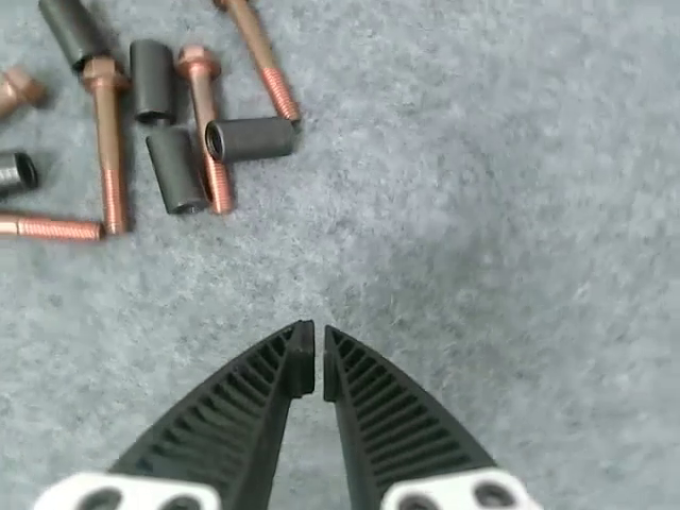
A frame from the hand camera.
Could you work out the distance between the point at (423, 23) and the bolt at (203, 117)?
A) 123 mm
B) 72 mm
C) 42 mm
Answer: A) 123 mm
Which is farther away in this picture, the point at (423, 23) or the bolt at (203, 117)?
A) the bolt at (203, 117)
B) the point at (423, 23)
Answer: B) the point at (423, 23)
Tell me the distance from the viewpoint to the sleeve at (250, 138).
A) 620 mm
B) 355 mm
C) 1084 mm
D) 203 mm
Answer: D) 203 mm
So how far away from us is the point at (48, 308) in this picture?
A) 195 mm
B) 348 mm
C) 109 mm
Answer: A) 195 mm
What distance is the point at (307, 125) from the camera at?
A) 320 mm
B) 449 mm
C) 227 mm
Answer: C) 227 mm
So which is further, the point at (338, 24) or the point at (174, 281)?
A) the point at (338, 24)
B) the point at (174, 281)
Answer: A) the point at (338, 24)
